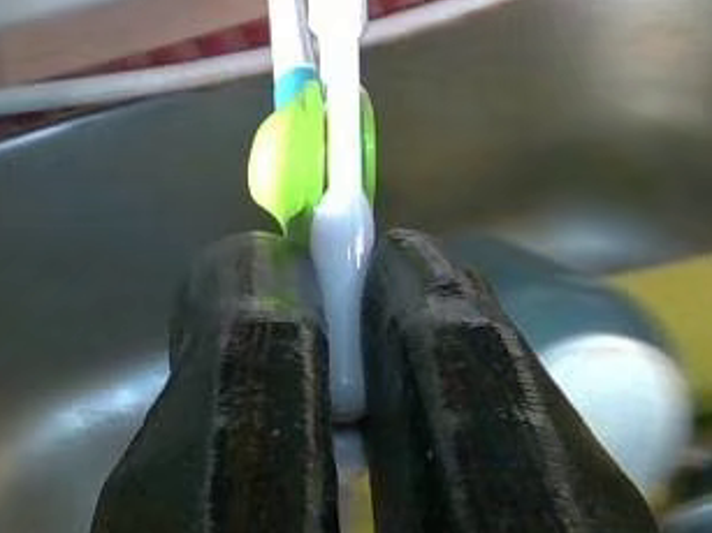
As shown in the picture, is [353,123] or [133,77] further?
[133,77]

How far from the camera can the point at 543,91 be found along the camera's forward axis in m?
0.403

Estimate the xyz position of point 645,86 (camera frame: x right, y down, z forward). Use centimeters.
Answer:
(12.1, -7.6, 40.5)

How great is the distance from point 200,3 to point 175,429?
342 mm

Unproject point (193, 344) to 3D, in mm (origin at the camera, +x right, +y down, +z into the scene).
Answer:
(-14, 6, 78)

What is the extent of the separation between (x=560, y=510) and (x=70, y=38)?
347mm

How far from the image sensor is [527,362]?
7.5 centimetres

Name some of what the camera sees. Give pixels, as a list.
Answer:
- green band [316, 144]

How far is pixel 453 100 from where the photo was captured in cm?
39.1

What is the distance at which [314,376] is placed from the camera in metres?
0.073

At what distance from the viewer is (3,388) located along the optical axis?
1.177 ft

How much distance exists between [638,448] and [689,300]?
0.132m

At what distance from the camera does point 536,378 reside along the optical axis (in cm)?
7.3

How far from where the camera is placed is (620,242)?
0.437 meters

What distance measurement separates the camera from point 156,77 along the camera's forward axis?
0.335 meters

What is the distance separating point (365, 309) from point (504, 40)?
31.3cm

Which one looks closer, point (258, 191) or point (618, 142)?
point (258, 191)

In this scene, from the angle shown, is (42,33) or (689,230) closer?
(42,33)
